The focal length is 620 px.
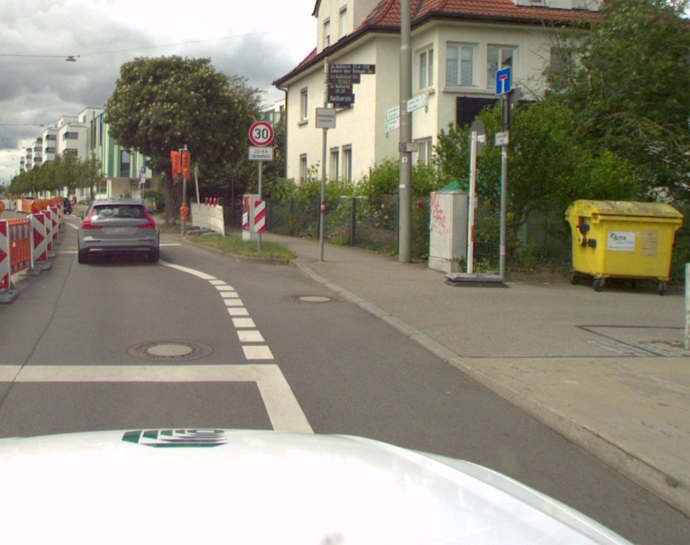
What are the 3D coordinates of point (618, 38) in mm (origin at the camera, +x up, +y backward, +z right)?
(5054, -15203, 5633)

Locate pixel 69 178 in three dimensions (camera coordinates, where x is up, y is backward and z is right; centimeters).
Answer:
(1069, -6869, -3247)

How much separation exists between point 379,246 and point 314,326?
360 inches

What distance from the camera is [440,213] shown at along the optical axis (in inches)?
501

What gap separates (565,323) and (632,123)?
6.36m

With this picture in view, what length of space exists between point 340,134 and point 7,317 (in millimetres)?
20290

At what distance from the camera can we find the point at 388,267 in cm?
1300

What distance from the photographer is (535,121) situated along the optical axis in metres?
12.6

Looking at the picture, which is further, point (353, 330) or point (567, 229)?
point (567, 229)

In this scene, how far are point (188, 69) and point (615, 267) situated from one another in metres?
17.7

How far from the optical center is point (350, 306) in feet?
29.2

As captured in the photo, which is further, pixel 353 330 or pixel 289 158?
pixel 289 158

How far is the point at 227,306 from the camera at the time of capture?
8.50m

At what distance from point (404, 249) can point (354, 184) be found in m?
11.5

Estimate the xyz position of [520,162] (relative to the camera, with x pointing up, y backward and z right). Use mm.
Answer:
(2023, -12609, 3005)

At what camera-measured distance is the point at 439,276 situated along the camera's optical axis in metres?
12.1

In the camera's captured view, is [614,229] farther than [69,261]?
No

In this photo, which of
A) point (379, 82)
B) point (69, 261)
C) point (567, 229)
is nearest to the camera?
point (567, 229)

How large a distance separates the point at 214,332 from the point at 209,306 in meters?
1.43

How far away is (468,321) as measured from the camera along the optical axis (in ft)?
26.0

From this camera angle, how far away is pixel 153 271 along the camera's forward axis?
1202 centimetres

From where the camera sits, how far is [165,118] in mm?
22265

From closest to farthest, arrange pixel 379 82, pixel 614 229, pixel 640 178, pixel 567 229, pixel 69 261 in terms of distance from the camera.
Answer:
pixel 614 229 < pixel 567 229 < pixel 69 261 < pixel 640 178 < pixel 379 82
